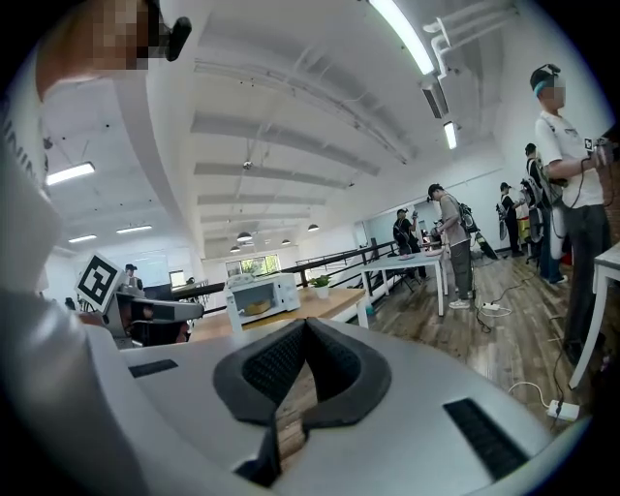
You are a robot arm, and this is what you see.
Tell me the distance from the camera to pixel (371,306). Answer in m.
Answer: ~2.15 m.
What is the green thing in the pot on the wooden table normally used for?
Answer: Decoration
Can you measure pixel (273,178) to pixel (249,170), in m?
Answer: ~0.75 m.
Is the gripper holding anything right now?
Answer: No, its dark jaws are closed together at the tips with no object visible between them.
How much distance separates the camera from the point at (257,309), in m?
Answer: ~0.89 m.
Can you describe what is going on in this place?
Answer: Several people wearing caps or headgear are standing around white tables in a bright room with a wood-look floor and a white beamed ceiling. Some of them carry backpacks, and cables and power strips lie on the floor. A wooden table with a microwave-like white appliance and a potted plant stands near a dark railing.
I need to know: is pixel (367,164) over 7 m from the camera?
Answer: No.
